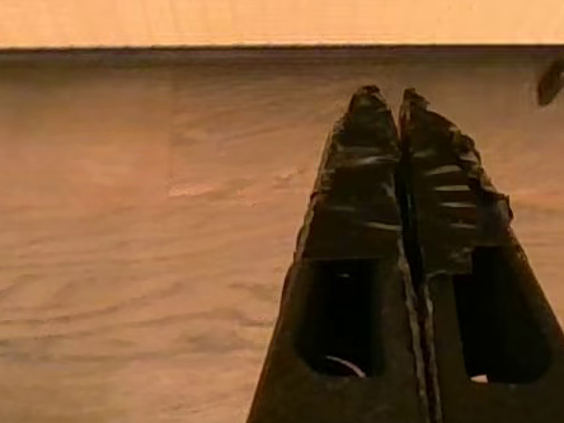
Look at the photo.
### Give me the depth of point (216, 287).
66.9 centimeters

### distance from camera to point (144, 398)?
64.4 centimeters

### closer to camera: point (120, 268) or point (240, 23)?
point (240, 23)

### How much distance separates the camera from point (205, 114)?
71.7 centimeters

### camera to point (12, 188) distance pls
70.5 centimeters

### If I'm looking through this camera, how far away is point (222, 360)?
65.0 centimeters

### Point (120, 268) is how far from point (205, 114)?
15.1 centimeters

